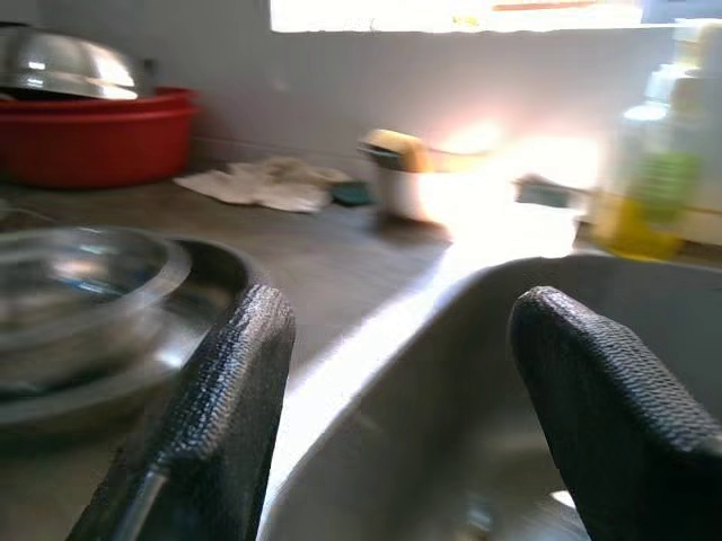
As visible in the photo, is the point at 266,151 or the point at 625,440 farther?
the point at 266,151

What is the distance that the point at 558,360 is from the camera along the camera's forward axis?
81 mm

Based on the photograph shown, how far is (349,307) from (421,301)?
0.165 feet

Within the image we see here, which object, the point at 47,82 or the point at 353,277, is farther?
the point at 47,82

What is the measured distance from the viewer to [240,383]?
0.214 feet

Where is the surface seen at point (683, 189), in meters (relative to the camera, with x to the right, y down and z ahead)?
(0.258, -0.059, 0.372)

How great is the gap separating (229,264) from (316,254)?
11.2 cm

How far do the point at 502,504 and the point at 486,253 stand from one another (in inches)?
8.54

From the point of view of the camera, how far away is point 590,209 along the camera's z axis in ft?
1.496

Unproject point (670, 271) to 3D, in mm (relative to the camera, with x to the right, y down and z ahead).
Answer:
(264, 7, 395)

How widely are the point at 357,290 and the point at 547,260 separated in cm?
18.6

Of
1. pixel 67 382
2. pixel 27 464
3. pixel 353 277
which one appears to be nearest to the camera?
pixel 27 464

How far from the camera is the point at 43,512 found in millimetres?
158

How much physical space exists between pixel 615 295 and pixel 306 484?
339 millimetres

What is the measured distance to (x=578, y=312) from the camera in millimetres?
83

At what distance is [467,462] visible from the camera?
402 mm

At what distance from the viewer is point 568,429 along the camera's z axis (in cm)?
7.8

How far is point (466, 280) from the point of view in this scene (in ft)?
1.172

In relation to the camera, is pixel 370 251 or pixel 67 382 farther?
pixel 370 251

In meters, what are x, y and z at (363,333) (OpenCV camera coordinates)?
(0.000, 0.042, 0.275)

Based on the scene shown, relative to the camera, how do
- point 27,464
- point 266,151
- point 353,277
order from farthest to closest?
1. point 266,151
2. point 353,277
3. point 27,464

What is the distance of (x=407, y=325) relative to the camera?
0.945 ft

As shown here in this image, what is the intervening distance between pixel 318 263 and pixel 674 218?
11.73 inches
